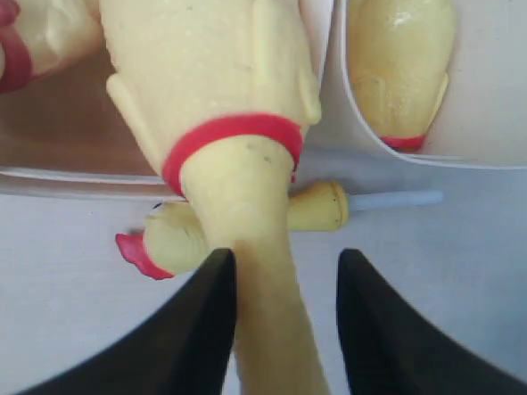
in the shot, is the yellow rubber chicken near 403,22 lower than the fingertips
No.
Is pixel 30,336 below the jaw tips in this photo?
Yes.
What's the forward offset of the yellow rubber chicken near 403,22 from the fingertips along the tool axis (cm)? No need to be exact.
About 23 cm along the axis.
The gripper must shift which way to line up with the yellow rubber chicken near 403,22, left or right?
Right, that's it.
